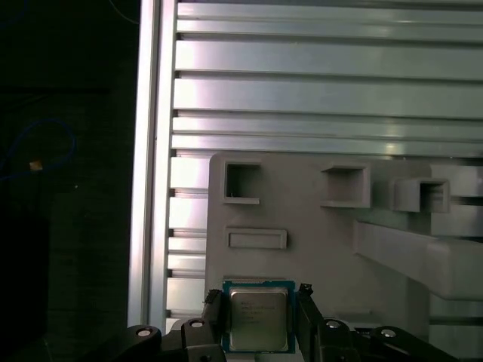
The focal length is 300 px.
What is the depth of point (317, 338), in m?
0.098
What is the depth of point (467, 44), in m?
0.303
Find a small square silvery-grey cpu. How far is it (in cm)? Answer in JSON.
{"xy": [259, 308], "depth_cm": 14.2}
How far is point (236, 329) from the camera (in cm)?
14.1
